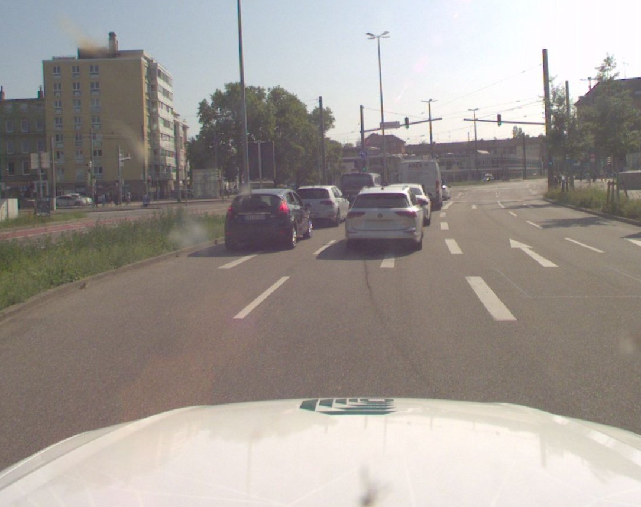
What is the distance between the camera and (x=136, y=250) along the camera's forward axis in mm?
10934

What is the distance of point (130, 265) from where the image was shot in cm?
1079

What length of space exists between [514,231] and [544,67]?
29.2 m

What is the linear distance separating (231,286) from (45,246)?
15.5 feet

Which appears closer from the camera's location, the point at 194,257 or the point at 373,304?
the point at 373,304

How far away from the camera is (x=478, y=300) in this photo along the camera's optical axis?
24.6 ft

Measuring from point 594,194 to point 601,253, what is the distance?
16870 millimetres

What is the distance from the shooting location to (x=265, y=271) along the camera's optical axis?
405 inches

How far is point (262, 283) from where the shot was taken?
9.15 meters

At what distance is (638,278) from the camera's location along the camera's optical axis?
856 centimetres

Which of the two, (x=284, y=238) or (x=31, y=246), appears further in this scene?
(x=284, y=238)

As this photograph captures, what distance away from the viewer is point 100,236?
11.9 m

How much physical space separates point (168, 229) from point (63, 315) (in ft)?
31.3

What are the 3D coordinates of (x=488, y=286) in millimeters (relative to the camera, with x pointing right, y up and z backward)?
(2426, -442, -8317)

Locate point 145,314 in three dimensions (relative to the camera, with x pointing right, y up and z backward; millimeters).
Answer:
(-2062, -683, -6987)

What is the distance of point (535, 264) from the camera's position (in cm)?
1027

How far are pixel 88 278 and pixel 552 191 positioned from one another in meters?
33.8

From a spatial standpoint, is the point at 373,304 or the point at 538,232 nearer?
the point at 373,304

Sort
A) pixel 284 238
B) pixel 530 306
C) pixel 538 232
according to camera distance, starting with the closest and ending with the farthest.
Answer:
pixel 530 306 < pixel 284 238 < pixel 538 232

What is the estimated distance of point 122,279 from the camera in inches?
385

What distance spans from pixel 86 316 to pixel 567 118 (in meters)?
32.3

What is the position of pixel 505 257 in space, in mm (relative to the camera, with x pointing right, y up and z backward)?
(3658, -59, -11268)

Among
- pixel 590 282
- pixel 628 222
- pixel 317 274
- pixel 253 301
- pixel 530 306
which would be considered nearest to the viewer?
pixel 530 306
